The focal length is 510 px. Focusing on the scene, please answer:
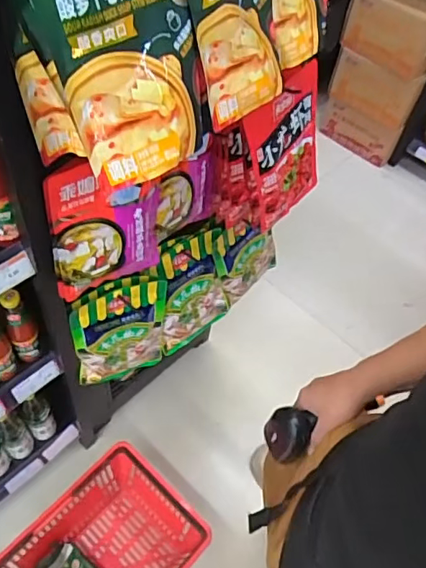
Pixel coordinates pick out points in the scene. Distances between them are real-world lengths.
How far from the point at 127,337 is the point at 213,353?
58.3cm

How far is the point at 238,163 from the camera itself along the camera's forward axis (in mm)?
841

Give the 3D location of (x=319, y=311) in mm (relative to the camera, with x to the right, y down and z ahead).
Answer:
(339, 86, 1651)

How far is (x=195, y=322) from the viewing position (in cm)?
107.3

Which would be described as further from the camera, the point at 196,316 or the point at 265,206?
the point at 196,316

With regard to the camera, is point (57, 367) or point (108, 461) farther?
point (108, 461)

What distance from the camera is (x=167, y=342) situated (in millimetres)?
1065

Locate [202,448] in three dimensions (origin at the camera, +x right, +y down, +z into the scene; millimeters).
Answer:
(-31, 446, 1398)

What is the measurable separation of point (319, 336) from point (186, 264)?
2.591ft

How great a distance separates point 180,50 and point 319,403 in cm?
44.6

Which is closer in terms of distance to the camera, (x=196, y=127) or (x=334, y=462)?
(x=334, y=462)

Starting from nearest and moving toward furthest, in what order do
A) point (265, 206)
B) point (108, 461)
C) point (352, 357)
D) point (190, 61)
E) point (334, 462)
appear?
point (334, 462)
point (190, 61)
point (265, 206)
point (108, 461)
point (352, 357)

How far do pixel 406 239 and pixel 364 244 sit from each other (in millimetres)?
150

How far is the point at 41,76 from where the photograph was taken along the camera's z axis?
0.491m

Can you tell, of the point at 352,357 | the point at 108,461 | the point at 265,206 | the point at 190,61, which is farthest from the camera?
the point at 352,357

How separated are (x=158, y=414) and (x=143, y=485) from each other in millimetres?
241

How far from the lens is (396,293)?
65.70 inches

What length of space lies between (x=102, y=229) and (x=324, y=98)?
5.358 ft

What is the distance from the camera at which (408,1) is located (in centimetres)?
154.9

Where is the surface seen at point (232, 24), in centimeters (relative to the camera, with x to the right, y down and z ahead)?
(2.1, -28.0, 54.1)

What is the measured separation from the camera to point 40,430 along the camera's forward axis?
1.154 meters

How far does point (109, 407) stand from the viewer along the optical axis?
4.387 feet

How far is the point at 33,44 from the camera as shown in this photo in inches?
17.78
